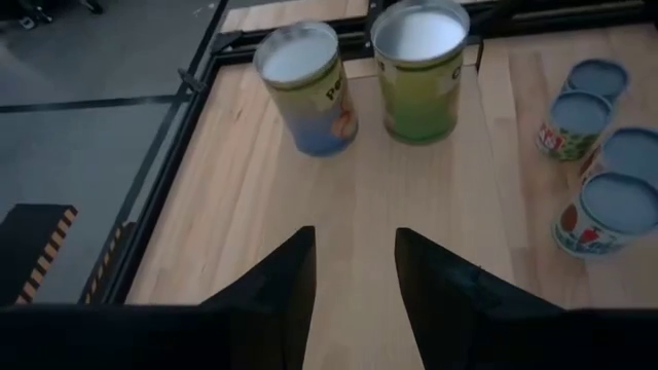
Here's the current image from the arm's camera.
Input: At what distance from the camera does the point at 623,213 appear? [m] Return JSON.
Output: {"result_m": 0.3}
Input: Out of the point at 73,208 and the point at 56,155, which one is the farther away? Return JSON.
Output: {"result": "point at 56,155"}
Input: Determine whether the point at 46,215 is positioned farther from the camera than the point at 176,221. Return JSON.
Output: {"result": true}
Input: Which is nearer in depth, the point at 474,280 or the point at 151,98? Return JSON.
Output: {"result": "point at 474,280"}
